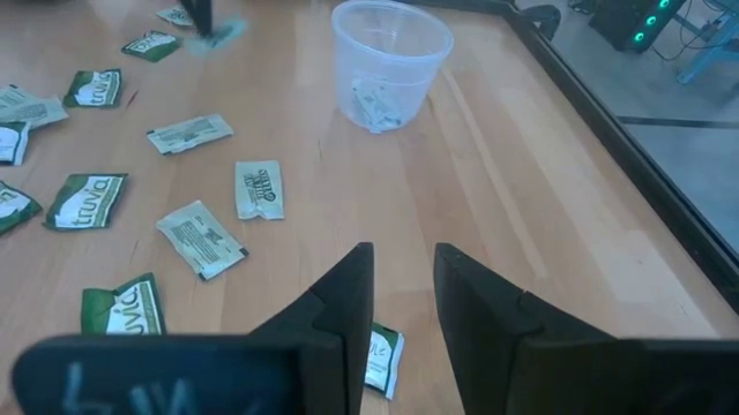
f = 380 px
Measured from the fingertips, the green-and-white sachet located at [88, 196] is 0.25 m away.
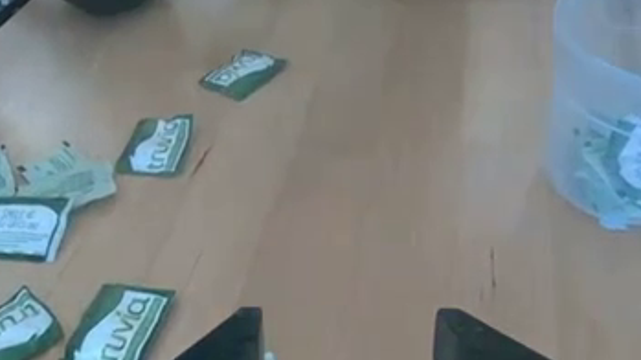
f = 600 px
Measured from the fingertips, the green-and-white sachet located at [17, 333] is 0.21 m away.
